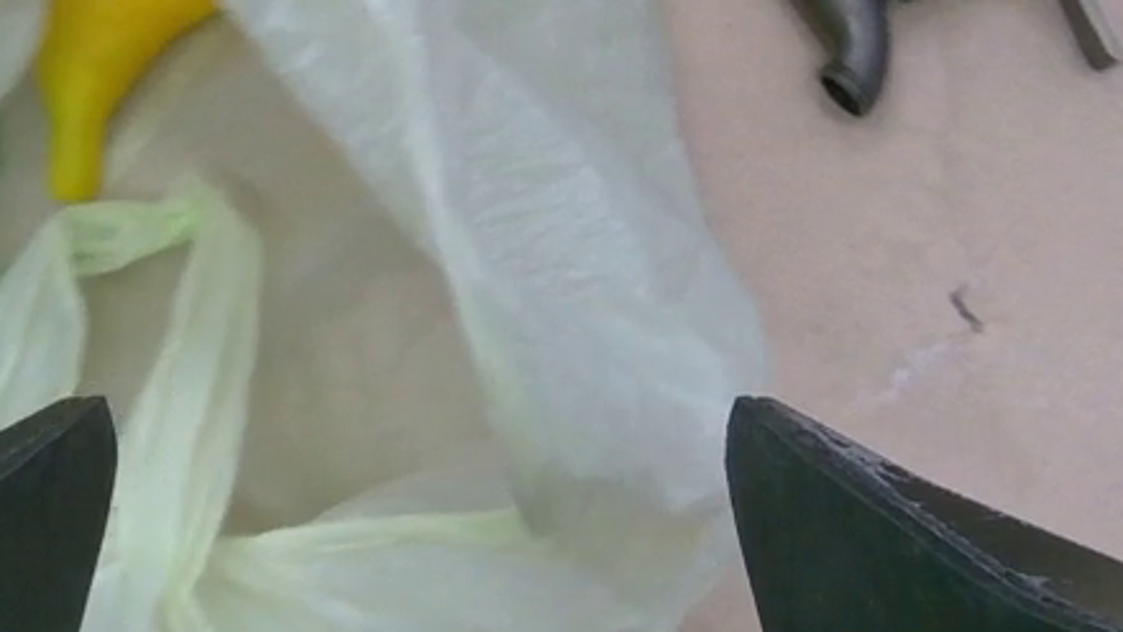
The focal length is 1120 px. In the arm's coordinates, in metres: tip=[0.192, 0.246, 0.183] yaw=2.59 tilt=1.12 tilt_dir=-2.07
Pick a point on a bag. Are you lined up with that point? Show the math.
Bag: at (390, 298)
Spot straight below the gripper: (488, 509)
Offset right in the image ≈ -0.027 m
Offset up in the image ≈ 0.060 m
Image right, in the arm's axes = (cos(yaw), sin(yaw)) = (cos(2.59), sin(2.59)) = (-0.852, 0.524)
Image up, in the arm's axes = (-sin(yaw), cos(yaw)) = (-0.524, -0.852)
Move = offset right * image right + offset up * image up = -0.027 * (-0.852, 0.524) + 0.060 * (-0.524, -0.852) = (-0.008, -0.065) m
New position = tip + move = (0.192, 0.246) + (-0.008, -0.065) = (0.184, 0.181) m
Distance to move = sqrt((-0.008)^2 + (-0.065)^2) = 0.065 m
Lined up (within 0.02 m)? 0.065 >= 0.02, so no
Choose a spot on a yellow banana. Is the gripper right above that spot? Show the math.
Yellow banana: at (134, 1)
Spot straight below the gripper: (488, 509)
Offset right in the image ≈ -0.097 m
Offset up in the image ≈ 0.140 m
Image right, in the arm's axes = (cos(yaw), sin(yaw)) = (cos(2.59), sin(2.59)) = (-0.852, 0.524)
Image up, in the arm's axes = (-sin(yaw), cos(yaw)) = (-0.524, -0.852)
Move = offset right * image right + offset up * image up = -0.097 * (-0.852, 0.524) + 0.140 * (-0.524, -0.852) = (0.009, -0.170) m
New position = tip + move = (0.192, 0.246) + (0.009, -0.170) = (0.201, 0.076) m
Distance to move = sqrt(0.009^2 + (-0.170)^2) = 0.170 m
Lined up (within 0.02 m)? 0.170 >= 0.02, so no
